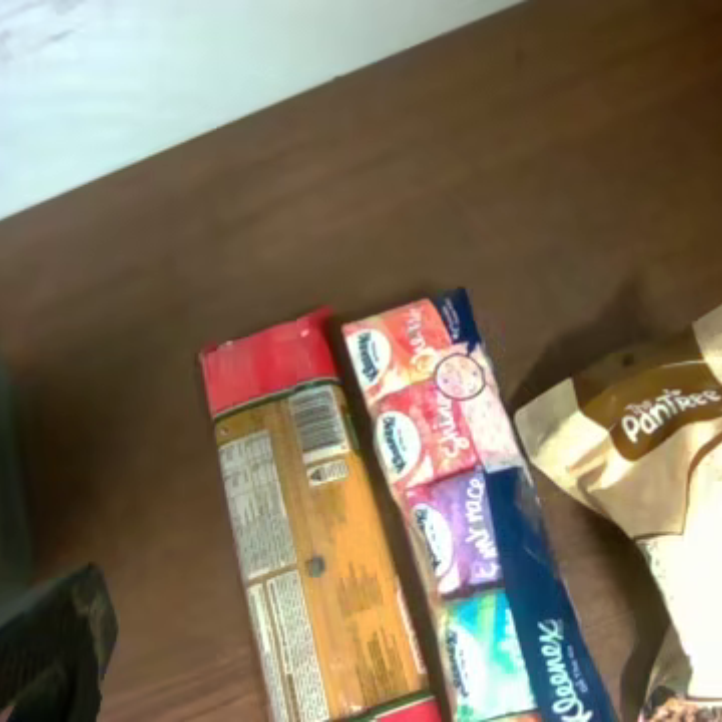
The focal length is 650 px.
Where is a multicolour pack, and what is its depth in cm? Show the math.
Location: (510, 640)
Opposite edges: (411, 546), (536, 502)
Size in the image = √((536 − 411)² + (546 − 502)²) = 133 px
Physical size ≈ 6.4 cm
Depth = focal length × physical size / size in the image = 650 × 6.4 / 133 = 31.3 cm
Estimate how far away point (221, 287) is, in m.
0.469
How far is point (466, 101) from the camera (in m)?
0.503
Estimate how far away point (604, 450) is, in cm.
35.1
